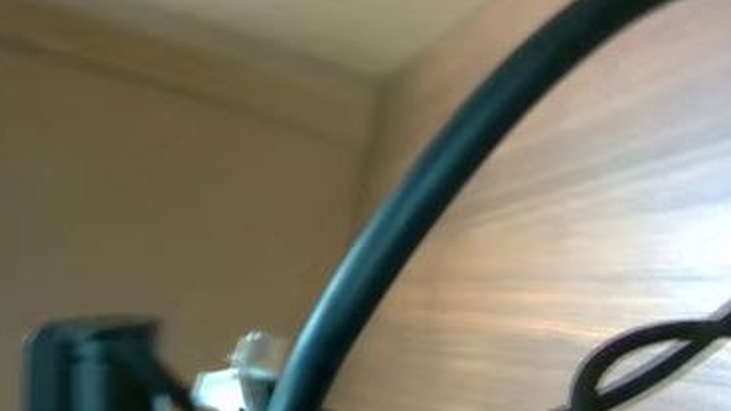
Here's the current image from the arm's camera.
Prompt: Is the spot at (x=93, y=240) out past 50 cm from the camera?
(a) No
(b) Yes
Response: b

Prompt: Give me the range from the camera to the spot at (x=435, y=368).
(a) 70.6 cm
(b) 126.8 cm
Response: a

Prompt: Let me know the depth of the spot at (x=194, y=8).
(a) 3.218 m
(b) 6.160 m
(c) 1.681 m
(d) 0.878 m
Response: d

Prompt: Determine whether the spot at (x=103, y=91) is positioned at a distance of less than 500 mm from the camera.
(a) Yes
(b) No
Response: b

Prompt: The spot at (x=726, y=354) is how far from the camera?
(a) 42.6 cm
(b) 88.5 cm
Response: a

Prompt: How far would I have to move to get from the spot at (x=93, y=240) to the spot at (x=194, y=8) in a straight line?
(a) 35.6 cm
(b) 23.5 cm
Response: a

